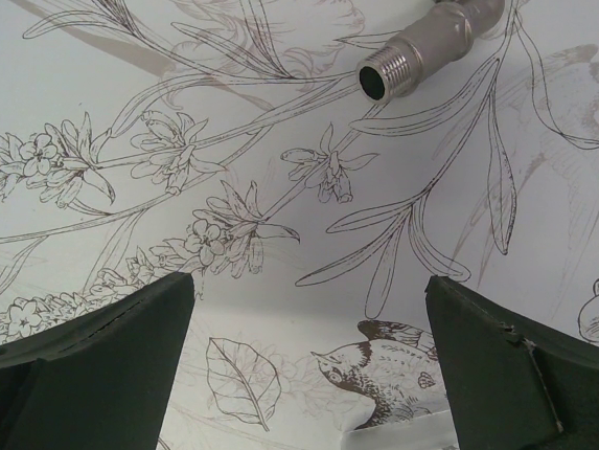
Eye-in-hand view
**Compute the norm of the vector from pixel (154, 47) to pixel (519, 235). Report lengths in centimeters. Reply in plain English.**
Pixel (154, 47) and pixel (519, 235) sit about 20.6 cm from each other.

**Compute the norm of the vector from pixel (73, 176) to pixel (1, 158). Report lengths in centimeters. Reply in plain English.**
Pixel (73, 176) and pixel (1, 158) sit about 4.2 cm from each other.

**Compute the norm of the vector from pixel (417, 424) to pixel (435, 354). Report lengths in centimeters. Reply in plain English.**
Pixel (417, 424) and pixel (435, 354) sit about 3.3 cm from each other.

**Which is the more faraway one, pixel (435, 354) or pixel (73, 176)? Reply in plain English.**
Ranking pixel (435, 354) and pixel (73, 176) by depth, the farther comes out as pixel (73, 176).

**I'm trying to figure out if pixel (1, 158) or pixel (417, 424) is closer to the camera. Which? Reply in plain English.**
Looking at pixel (1, 158) and pixel (417, 424), the camera sits closer to pixel (417, 424).

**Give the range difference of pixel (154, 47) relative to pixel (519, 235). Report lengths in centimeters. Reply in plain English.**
The offset in depth of pixel (154, 47) relative to pixel (519, 235) is 3.0 cm.

